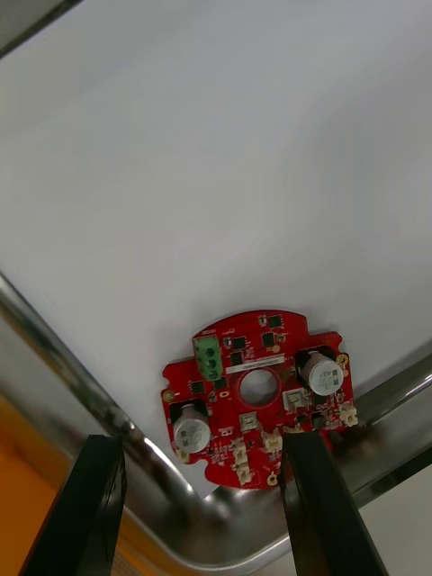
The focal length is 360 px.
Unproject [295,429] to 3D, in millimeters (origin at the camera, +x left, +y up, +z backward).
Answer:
(-42, -72, -169)

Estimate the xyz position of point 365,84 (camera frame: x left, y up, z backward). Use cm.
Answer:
(-6.4, 7.9, -14.1)

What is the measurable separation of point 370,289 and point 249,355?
0.213 ft

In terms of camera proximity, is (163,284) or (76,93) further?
(163,284)

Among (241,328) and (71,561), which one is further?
(241,328)

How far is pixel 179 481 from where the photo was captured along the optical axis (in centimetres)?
17.9

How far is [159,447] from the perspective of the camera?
175mm

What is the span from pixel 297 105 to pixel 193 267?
0.078 metres

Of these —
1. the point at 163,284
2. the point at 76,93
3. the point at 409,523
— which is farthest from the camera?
the point at 409,523

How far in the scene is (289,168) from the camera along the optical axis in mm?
147

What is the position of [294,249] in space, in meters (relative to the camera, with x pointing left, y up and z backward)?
(-0.039, 0.013, -0.157)

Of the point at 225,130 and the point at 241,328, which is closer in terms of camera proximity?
the point at 225,130

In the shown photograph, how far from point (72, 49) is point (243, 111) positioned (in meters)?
0.066

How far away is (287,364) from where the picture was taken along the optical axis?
0.545 ft

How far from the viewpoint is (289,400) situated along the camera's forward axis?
0.168m

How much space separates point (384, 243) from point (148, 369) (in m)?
0.123

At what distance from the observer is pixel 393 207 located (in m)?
0.157

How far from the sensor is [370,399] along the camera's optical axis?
7.11 inches

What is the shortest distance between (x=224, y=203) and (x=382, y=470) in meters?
0.142

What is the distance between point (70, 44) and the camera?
0.412 feet

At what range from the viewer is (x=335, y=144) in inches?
5.76

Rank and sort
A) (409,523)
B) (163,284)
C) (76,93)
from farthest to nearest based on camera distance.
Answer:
1. (409,523)
2. (163,284)
3. (76,93)

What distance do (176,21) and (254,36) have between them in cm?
2.9
